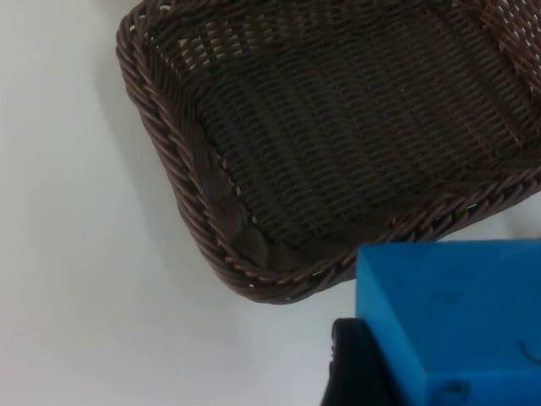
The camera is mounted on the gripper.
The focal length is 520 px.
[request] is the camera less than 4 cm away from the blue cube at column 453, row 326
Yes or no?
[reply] no
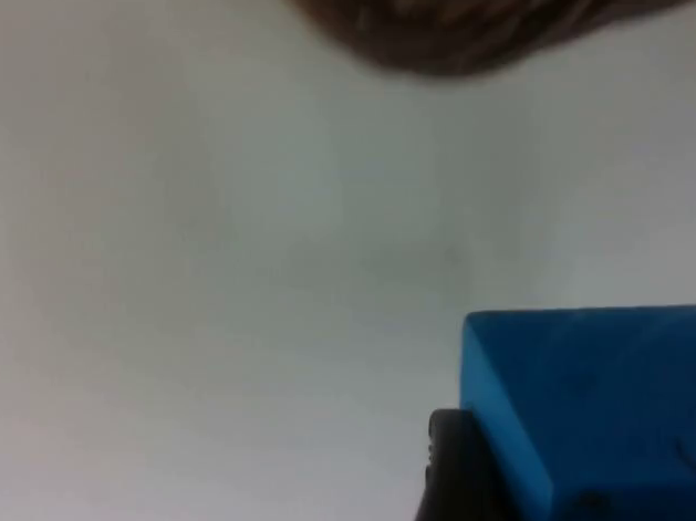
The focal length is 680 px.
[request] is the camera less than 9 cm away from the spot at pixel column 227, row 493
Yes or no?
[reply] no
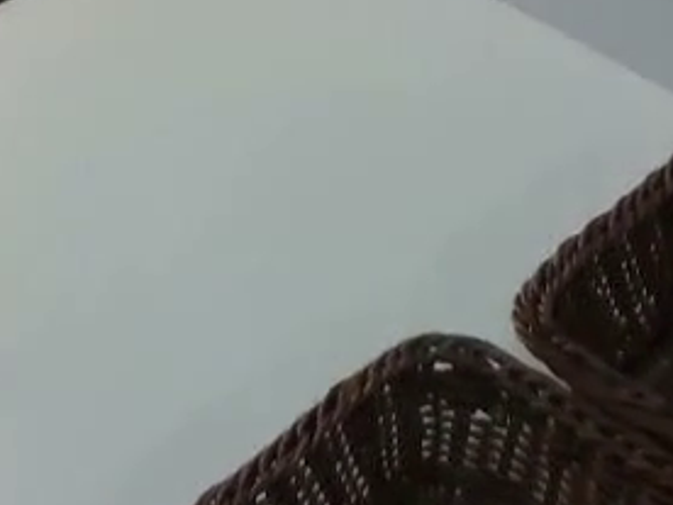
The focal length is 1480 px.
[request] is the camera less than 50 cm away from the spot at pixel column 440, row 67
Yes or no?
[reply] no
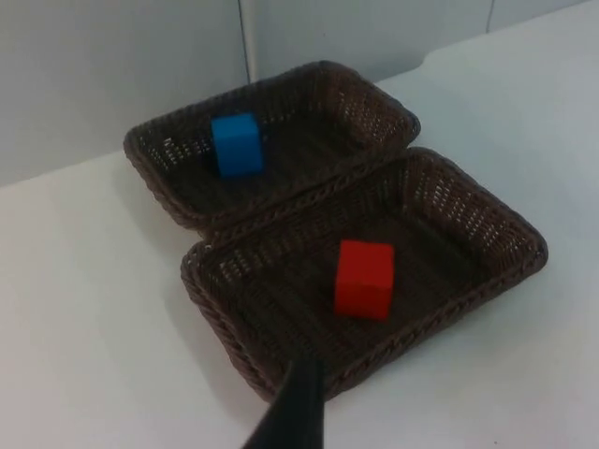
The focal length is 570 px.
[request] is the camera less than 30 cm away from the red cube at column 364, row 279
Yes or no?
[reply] no
